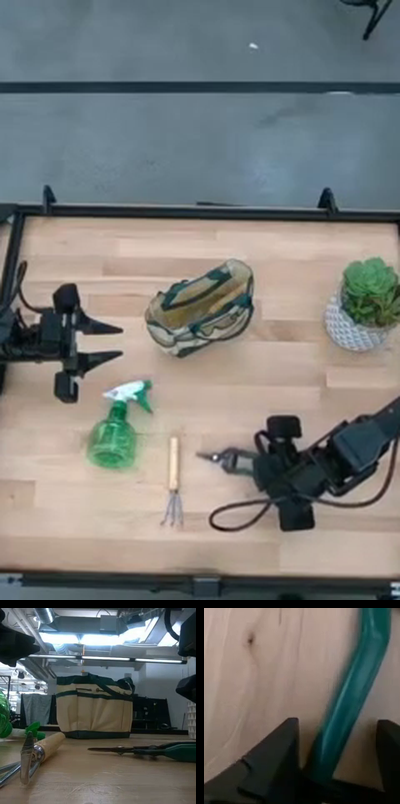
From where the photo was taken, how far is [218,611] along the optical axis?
0.371ft

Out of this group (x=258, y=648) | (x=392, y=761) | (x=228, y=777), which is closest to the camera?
(x=228, y=777)

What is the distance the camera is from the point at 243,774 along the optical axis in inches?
2.69

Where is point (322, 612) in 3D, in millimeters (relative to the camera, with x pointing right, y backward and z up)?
(7, -113, 34)

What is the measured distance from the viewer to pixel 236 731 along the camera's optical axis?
0.11 m

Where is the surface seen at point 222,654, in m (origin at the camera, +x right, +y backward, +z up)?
(-0.028, -0.112, 0.019)

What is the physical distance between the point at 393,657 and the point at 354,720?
0.03 m

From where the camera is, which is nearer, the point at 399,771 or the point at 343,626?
the point at 399,771

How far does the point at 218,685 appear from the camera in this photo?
112mm

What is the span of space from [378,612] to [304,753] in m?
0.05

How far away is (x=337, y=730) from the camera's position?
0.327ft

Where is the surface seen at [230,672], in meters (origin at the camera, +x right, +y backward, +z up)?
(-0.025, -0.112, 0.012)

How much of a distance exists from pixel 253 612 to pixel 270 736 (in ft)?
0.16

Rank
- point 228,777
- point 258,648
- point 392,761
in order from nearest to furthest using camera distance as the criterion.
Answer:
point 228,777, point 392,761, point 258,648

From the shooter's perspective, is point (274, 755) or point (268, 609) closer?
point (274, 755)

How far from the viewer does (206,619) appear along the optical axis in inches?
4.44

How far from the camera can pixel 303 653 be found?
0.369 ft

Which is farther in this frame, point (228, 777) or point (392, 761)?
point (392, 761)

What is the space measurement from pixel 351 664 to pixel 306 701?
21 mm

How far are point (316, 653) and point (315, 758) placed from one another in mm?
38

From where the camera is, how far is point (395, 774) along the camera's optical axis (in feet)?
0.29

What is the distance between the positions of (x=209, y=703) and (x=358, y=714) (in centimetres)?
5.2

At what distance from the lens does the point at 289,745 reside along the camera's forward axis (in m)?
0.08
